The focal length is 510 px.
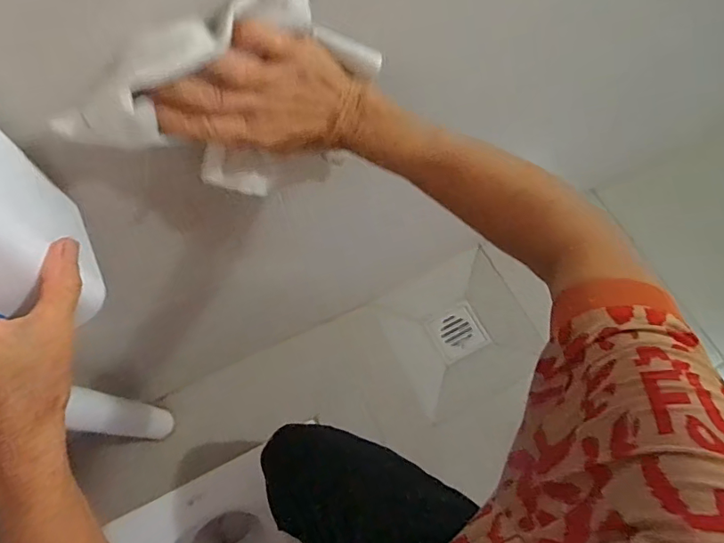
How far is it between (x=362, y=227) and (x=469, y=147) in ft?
1.872

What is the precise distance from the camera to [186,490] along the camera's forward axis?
0.814 meters

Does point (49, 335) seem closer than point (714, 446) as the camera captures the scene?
No

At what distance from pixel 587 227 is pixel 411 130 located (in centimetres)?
13.7

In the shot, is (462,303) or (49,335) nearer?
(49,335)

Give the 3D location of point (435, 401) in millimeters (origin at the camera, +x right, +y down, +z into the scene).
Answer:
(127, 226, 884)

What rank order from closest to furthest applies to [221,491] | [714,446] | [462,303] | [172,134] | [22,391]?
1. [714,446]
2. [22,391]
3. [172,134]
4. [221,491]
5. [462,303]

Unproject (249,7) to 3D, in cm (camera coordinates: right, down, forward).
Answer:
(-6.7, -15.7, 30.2)

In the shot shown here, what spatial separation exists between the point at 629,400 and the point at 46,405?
303 mm

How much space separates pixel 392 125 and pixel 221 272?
0.588 meters

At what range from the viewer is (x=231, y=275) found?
0.885 metres

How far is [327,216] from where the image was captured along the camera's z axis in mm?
900

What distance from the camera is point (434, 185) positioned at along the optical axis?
0.378m

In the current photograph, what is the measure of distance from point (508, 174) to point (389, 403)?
0.633 metres

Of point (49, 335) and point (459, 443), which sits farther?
point (459, 443)

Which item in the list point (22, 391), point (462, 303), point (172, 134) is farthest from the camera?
point (462, 303)

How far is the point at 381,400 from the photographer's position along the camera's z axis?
2.960 ft

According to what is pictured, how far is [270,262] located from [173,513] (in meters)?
0.433

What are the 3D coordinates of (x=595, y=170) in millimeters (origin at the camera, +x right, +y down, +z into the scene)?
(504, -218, 1094)

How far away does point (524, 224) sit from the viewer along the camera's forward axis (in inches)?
13.94

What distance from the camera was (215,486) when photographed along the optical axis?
82.9 cm

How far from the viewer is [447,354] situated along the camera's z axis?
0.914 m

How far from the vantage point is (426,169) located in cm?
37.3
